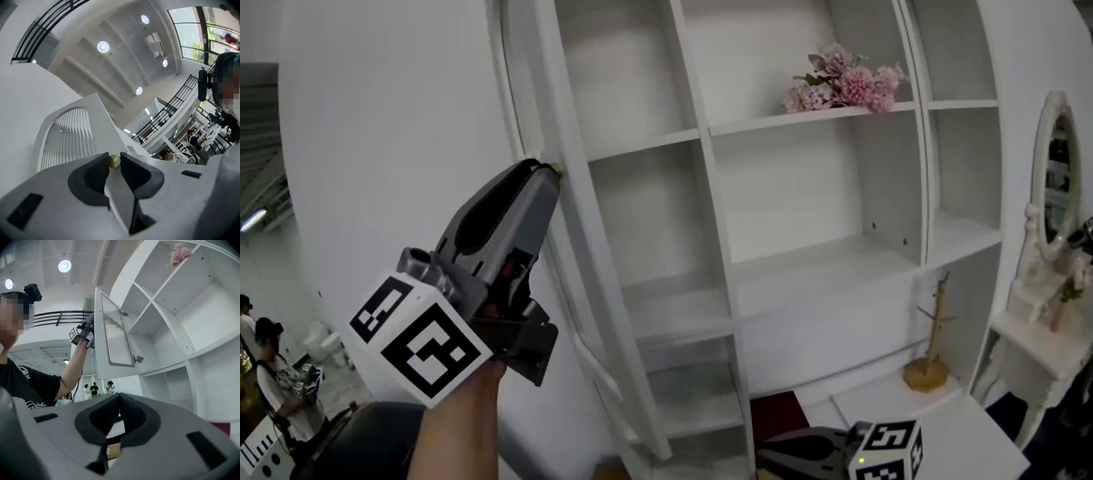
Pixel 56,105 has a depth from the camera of 67 cm.
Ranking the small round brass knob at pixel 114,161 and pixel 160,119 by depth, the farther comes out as pixel 160,119.
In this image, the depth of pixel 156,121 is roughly 475 cm.
